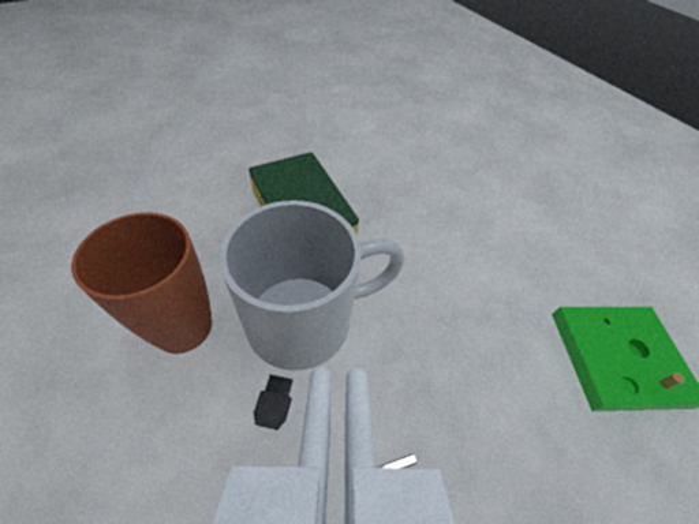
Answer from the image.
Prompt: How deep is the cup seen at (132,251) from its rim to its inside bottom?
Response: About 86 mm.

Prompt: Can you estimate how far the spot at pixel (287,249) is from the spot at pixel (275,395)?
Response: About 98 mm.

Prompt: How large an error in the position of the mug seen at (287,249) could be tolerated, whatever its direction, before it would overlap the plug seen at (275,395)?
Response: About 7 mm.

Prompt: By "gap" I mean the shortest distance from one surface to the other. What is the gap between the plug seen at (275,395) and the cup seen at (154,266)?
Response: About 53 mm.

